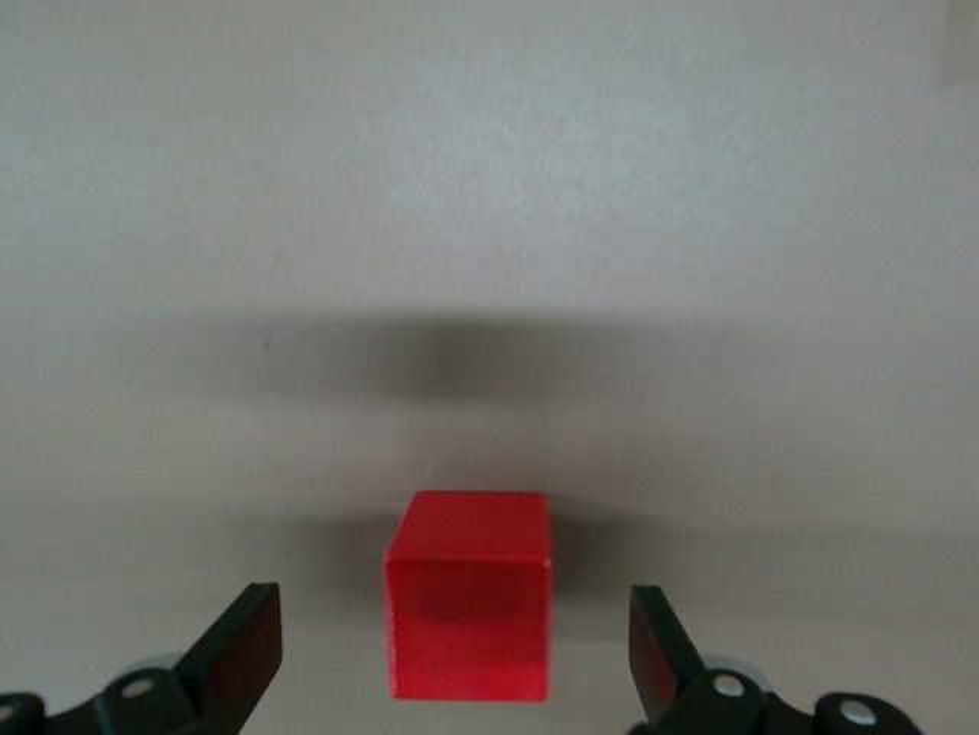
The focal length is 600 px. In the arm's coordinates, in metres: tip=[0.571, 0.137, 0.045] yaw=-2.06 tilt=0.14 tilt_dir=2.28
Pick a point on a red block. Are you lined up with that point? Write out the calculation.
Red block: at (467, 594)
Spot straight below the gripper: (459, 584)
Error right in the picture ≈ 0.002 m
Error up in the picture ≈ -0.004 m
Picture right, in the arm's axes = (cos(yaw), sin(yaw)) = (cos(-2.06), sin(-2.06)) = (-0.470, -0.883)
Picture up, in the arm's axes = (-sin(yaw), cos(yaw)) = (0.883, -0.470)
Move = error right · picture right + error up · picture up = 0.002 · (-0.470, -0.883) + (-0.004) · (0.883, -0.470) = (-0.004, 0.000) m
New position = tip + move = (0.571, 0.137) + (-0.004, 0.000) = (0.567, 0.137) m
Length of the move = √((-0.004)² + 0.000²) = 0.004 m
Lined up (within 0.02 m)? 0.004 < 0.02, so yes
